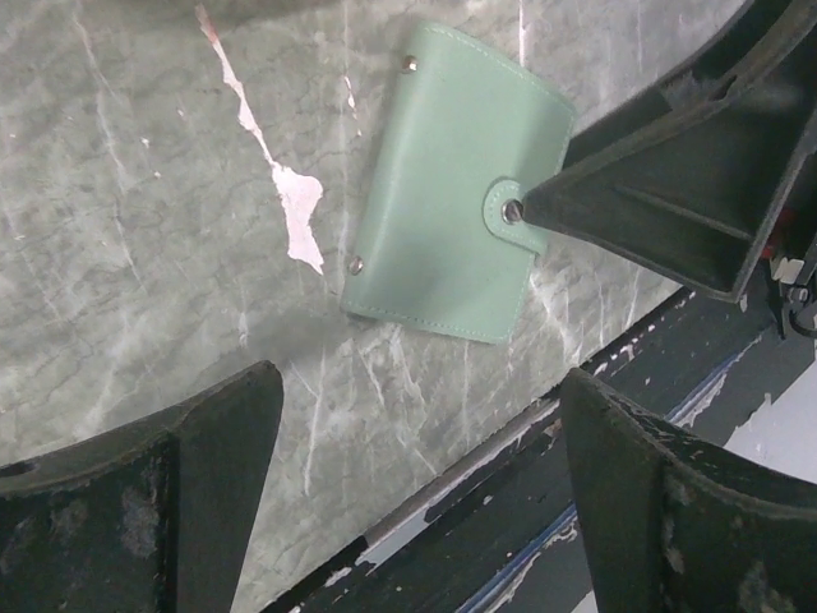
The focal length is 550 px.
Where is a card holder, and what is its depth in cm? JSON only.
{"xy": [481, 120], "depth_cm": 20.3}
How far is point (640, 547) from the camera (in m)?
0.088
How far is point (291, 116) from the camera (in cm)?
18.1
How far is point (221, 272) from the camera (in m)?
0.176
